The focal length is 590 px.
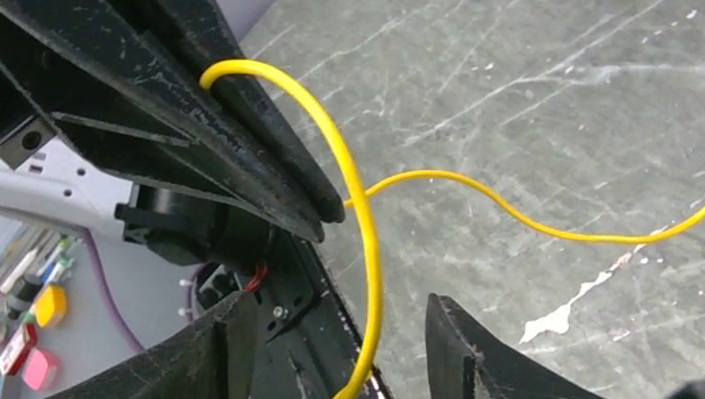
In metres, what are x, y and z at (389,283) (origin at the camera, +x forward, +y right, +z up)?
(0.467, 0.030, -0.067)

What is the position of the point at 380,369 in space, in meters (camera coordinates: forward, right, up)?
(0.442, 0.021, -0.130)

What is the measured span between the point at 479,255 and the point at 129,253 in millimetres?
471

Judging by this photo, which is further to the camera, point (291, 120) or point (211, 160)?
point (291, 120)

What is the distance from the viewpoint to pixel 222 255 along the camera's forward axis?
516mm

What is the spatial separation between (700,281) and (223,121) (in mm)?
305

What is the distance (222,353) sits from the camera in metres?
0.112

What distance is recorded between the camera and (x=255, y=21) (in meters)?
0.737

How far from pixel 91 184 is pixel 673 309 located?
398 millimetres

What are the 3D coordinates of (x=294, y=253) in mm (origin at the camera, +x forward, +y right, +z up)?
(532, -52, -49)

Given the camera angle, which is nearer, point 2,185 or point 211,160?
point 211,160

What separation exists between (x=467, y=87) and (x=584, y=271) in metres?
0.185

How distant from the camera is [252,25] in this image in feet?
2.431

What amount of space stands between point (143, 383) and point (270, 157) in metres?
0.073

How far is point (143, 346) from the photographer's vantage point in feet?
2.095

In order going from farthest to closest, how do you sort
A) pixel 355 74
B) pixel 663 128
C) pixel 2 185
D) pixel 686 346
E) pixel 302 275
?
pixel 355 74, pixel 302 275, pixel 2 185, pixel 663 128, pixel 686 346

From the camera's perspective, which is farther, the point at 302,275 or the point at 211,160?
the point at 302,275

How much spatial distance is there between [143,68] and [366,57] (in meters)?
0.460

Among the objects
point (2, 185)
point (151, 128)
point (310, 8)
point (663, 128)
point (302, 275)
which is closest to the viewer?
point (151, 128)

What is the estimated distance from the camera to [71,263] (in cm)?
80.3

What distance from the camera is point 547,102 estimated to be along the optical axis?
0.433 meters

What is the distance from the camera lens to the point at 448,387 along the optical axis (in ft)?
0.336

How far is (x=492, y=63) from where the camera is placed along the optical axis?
47.8 cm
